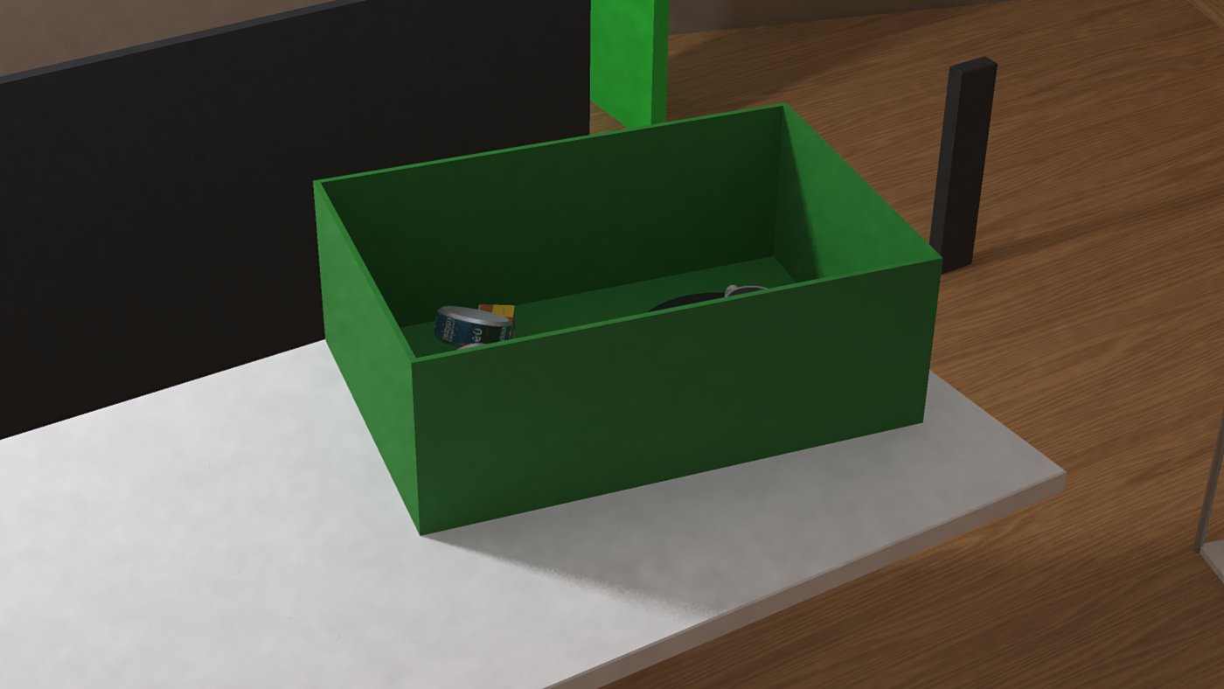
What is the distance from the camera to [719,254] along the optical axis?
2.58 metres

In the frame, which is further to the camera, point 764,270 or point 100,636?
point 764,270

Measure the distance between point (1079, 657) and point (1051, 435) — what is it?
632 millimetres

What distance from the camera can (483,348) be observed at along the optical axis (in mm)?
2028

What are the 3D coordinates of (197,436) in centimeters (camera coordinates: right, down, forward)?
(-46.8, 10.4, 226.8)

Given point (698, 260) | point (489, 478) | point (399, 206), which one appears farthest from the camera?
point (698, 260)

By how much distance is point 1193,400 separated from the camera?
13.070 ft

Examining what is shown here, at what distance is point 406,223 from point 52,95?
489 mm

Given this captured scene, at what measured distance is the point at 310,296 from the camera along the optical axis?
9.352ft

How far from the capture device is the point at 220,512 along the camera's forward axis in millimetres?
2153

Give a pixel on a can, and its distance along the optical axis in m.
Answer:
[469, 326], 2.237 m

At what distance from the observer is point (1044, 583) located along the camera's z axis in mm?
3510

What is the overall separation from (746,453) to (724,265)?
42.0 cm

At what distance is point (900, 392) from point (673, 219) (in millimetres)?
411

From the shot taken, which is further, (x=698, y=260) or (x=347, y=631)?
(x=698, y=260)

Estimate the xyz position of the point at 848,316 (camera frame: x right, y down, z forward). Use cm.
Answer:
(25.7, -3.0, 218.3)

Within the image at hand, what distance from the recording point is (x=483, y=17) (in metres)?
2.78

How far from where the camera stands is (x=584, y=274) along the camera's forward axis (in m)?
2.52
